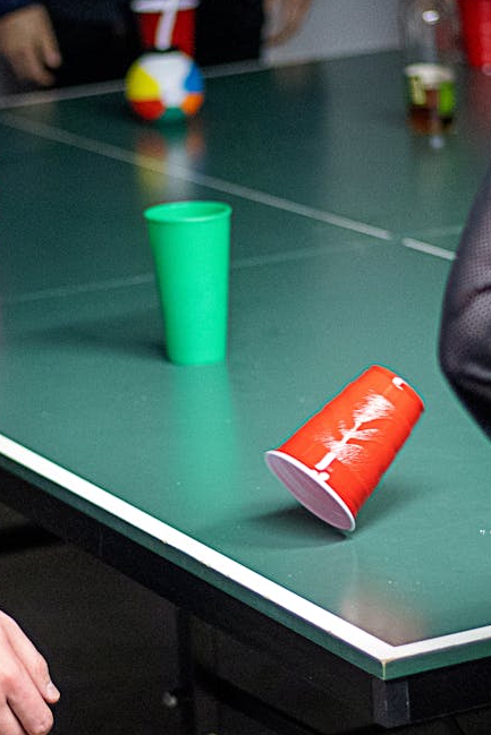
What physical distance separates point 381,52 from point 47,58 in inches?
33.1

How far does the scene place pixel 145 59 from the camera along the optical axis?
3020 mm

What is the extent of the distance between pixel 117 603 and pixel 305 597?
1.96 metres

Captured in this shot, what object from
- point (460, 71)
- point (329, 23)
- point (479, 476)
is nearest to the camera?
point (479, 476)

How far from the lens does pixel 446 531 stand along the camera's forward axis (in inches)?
57.2

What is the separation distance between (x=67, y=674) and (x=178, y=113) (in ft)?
3.11

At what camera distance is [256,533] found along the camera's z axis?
147 centimetres

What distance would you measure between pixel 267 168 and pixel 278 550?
136 cm

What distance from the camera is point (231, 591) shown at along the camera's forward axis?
4.58 ft

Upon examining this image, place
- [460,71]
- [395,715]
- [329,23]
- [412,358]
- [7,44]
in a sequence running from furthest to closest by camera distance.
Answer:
[329,23] → [7,44] → [460,71] → [412,358] → [395,715]

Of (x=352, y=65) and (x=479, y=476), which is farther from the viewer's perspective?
(x=352, y=65)

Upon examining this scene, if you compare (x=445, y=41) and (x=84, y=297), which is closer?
(x=84, y=297)

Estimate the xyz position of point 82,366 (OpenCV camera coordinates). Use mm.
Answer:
(-172, -1, 1917)

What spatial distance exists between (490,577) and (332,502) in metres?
0.15

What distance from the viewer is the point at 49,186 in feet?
8.88

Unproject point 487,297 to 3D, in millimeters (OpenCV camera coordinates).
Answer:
(133, -39, 1009)

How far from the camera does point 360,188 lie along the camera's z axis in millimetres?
2558

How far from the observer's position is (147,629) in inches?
125

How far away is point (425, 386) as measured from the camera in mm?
1775

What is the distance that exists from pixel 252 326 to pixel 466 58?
60.5 inches

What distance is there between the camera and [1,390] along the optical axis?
6.11ft

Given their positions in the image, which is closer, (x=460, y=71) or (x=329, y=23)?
(x=460, y=71)

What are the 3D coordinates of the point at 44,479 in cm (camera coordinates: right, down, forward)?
(-18, 10, 163)
